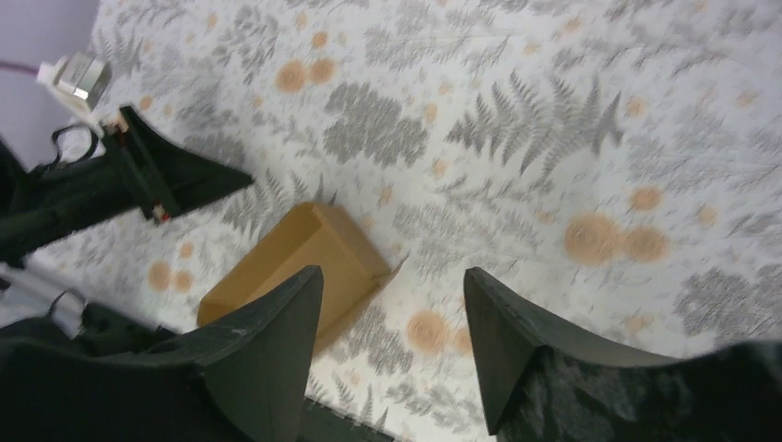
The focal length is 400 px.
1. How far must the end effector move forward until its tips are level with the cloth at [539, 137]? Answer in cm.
21.8
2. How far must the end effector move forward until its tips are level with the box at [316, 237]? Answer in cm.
18.6
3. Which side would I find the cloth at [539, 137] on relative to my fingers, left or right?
right
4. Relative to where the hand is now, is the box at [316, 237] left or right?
left
